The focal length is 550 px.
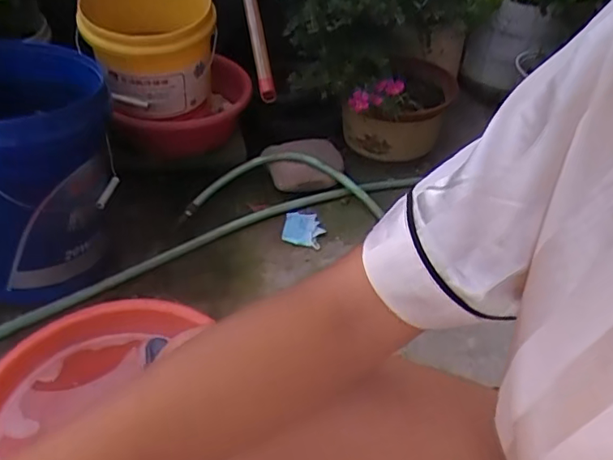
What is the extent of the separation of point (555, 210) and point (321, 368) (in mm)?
140

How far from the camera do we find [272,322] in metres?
0.281

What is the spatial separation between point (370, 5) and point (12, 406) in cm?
88.6

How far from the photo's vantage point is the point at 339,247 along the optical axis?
1120 millimetres

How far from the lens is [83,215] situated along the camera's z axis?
0.948 meters

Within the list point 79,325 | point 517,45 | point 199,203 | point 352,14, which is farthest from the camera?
point 517,45

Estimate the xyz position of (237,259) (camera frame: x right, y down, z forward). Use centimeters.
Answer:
(-13.5, 5.8, 107.1)

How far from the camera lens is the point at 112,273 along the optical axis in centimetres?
104.7

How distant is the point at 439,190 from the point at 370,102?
0.830 meters

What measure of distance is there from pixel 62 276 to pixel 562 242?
915mm

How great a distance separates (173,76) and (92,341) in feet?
1.729

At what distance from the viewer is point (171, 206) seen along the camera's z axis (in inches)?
44.94

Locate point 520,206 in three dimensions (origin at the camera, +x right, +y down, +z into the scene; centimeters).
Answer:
(9.7, -1.1, 25.0)

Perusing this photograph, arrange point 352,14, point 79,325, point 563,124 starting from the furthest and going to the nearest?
1. point 352,14
2. point 79,325
3. point 563,124

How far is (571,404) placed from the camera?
0.883 feet

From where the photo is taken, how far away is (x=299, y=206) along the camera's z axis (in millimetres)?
1197

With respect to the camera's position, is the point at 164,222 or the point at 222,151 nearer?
the point at 164,222

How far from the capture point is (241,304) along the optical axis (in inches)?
40.57

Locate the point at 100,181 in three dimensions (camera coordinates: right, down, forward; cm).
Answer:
(-35.0, -8.2, 93.6)

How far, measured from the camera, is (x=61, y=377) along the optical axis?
0.814 meters

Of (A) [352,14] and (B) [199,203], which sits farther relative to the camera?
(B) [199,203]

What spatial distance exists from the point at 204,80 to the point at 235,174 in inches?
8.26

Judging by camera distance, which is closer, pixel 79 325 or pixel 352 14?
pixel 79 325
